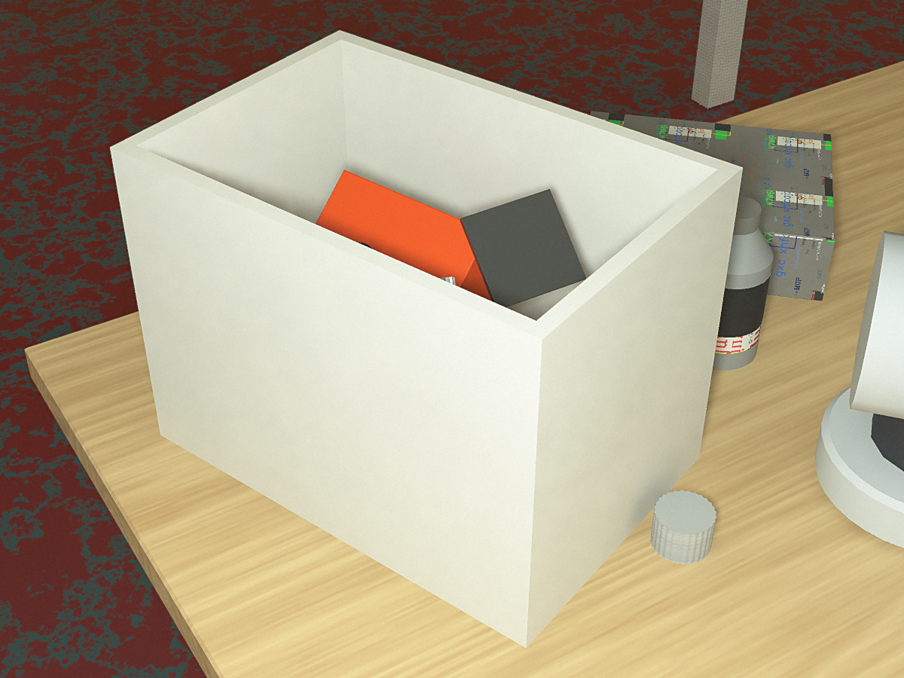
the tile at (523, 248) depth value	30.1 inches
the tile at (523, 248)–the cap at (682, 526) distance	7.6 inches
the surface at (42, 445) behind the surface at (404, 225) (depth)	54.3 inches
